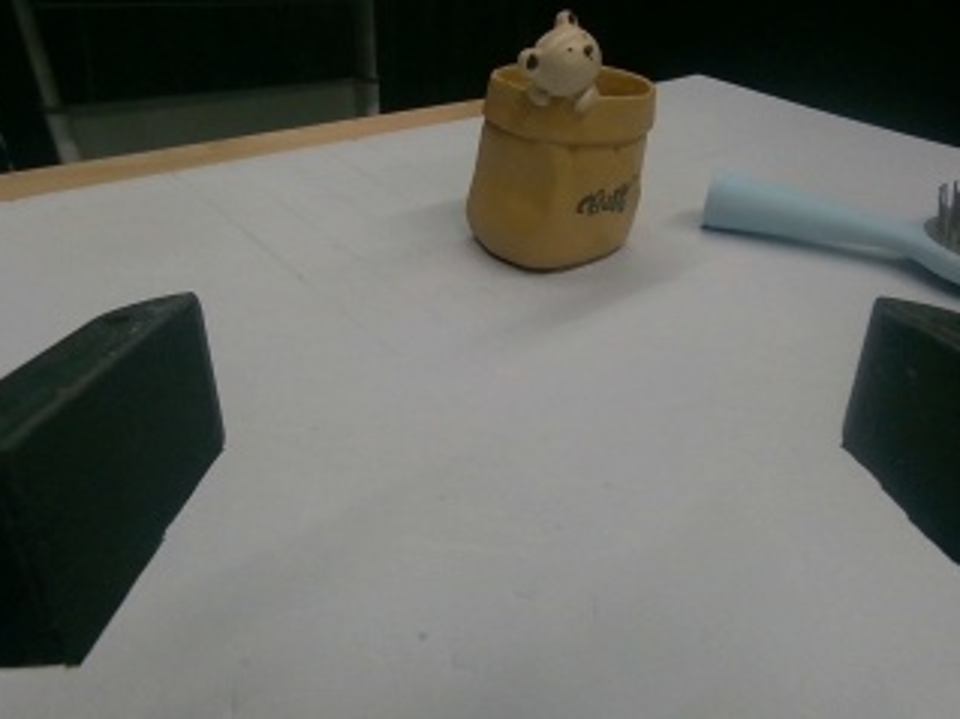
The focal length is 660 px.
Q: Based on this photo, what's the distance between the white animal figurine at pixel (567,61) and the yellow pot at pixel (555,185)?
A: A straight line from the white animal figurine at pixel (567,61) to the yellow pot at pixel (555,185) would be 50 millimetres long.
